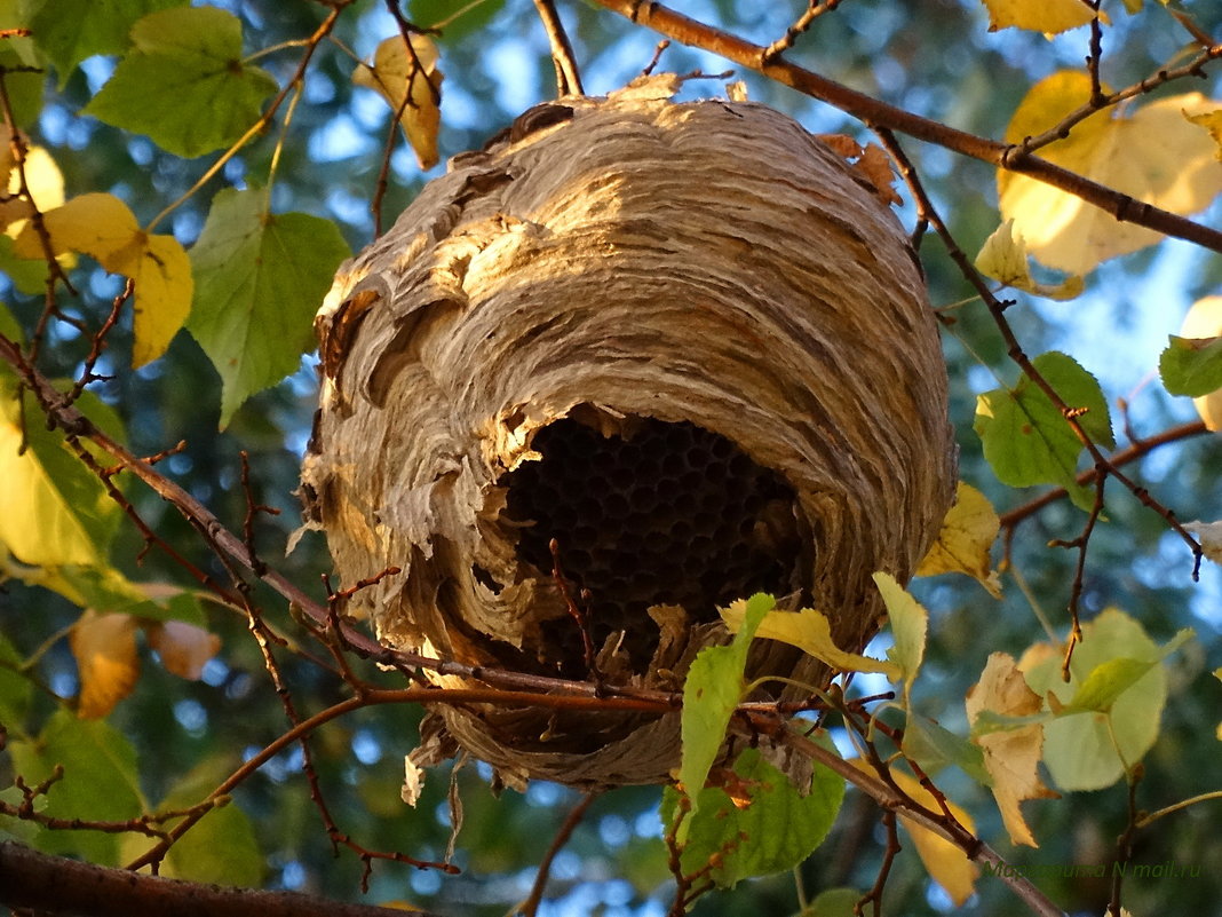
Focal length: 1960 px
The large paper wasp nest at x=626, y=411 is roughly 17.1 cm across.
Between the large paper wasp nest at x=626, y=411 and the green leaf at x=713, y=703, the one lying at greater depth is the large paper wasp nest.
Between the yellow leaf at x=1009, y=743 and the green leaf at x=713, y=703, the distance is 9.7 cm.
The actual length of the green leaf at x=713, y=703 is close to 5.1 cm.
